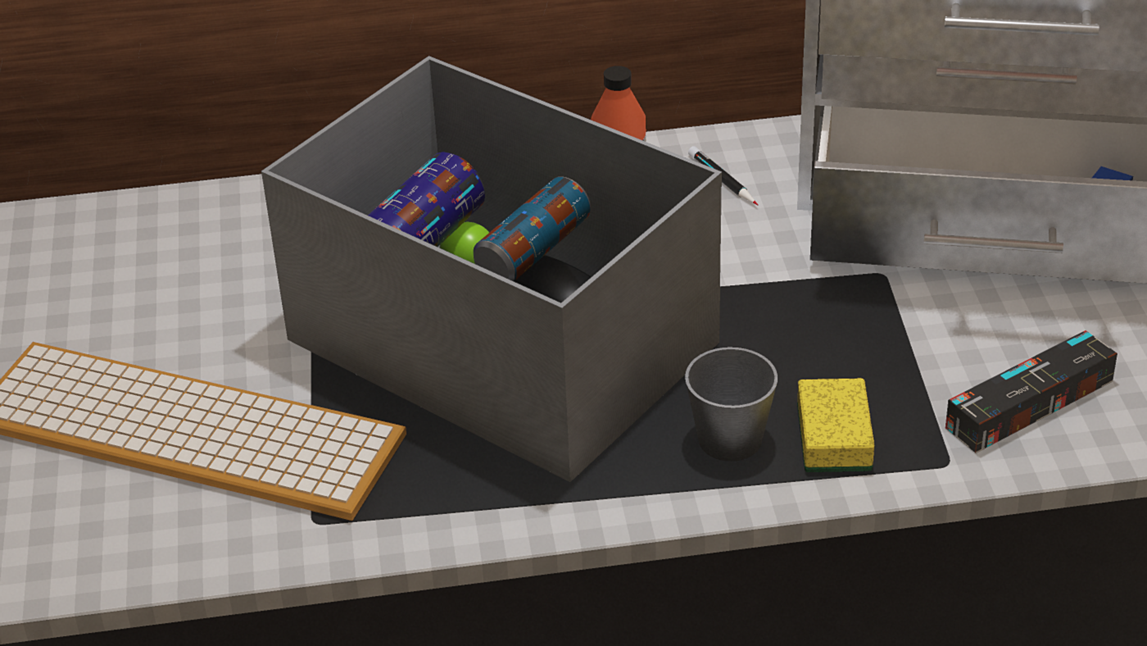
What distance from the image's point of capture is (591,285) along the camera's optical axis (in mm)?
1942

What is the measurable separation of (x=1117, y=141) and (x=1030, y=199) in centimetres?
20.5

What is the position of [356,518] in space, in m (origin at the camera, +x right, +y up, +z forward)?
(-0.210, -0.189, 2.023)

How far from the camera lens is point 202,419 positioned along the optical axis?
2119mm

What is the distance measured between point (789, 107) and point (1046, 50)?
0.70m

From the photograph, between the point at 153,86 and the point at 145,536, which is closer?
the point at 145,536

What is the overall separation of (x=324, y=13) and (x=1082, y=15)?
0.95 metres

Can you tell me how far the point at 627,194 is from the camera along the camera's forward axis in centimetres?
216.6

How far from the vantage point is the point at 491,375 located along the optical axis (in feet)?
6.68

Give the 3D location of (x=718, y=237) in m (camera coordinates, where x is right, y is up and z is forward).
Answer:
(0.147, 0.087, 2.117)

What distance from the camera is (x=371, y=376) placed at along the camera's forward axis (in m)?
2.17

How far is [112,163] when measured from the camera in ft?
8.58

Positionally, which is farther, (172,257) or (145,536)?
(172,257)

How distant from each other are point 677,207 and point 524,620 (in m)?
0.92

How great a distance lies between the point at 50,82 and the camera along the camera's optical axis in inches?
99.63

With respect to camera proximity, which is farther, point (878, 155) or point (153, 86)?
point (153, 86)

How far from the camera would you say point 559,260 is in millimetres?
2212

